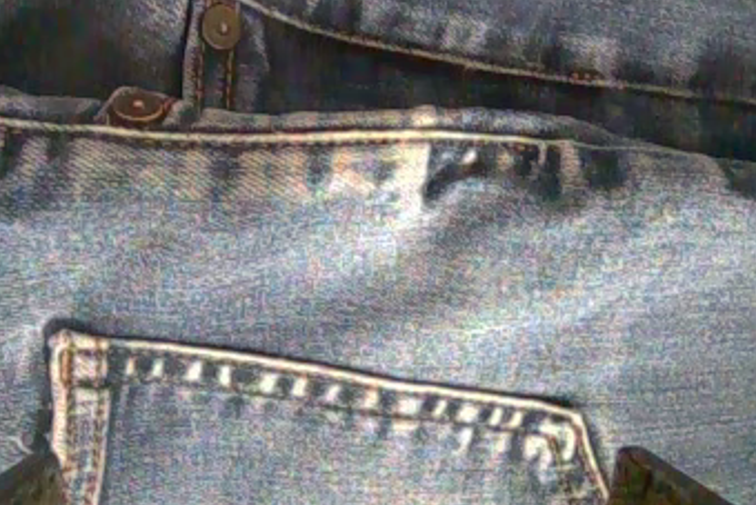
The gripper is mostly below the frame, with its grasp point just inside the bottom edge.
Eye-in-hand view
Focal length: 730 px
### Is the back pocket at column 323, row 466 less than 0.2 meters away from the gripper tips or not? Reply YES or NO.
YES

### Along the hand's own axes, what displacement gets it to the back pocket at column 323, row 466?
0.004 meters to the left; 0.055 meters down; 0.061 meters forward

